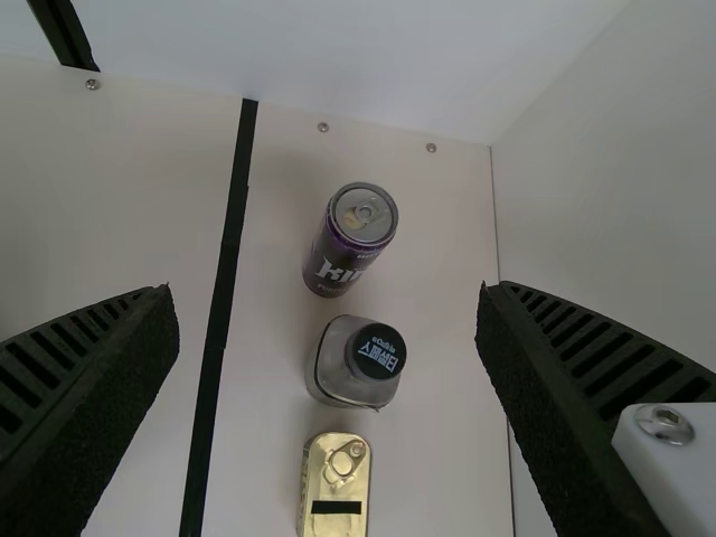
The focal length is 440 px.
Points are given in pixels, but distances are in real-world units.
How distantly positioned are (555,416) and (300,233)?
428 mm

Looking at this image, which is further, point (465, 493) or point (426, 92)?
point (426, 92)

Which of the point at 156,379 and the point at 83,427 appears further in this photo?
the point at 156,379

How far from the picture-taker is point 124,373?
83 mm

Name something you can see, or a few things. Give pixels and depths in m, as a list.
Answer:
- can (349, 241): 0.332 m
- SPAM tin (335, 487): 0.370 m
- bottle (356, 364): 0.287 m

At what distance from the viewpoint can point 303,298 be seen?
46.1 centimetres

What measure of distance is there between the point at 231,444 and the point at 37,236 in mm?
271

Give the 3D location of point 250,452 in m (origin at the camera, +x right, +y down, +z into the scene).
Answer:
(-0.100, 0.170, 0.403)

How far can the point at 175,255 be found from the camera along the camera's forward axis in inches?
17.39

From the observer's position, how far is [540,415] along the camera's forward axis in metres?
0.07

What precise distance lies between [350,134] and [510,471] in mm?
421

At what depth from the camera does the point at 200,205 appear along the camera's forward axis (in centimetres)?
46.5

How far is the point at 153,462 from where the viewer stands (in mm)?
382

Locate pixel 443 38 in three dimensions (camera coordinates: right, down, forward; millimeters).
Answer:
(84, -226, 431)

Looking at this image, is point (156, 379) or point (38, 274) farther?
point (38, 274)

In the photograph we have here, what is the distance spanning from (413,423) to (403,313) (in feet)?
0.38

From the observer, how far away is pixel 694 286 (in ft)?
0.99

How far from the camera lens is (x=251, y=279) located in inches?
17.85
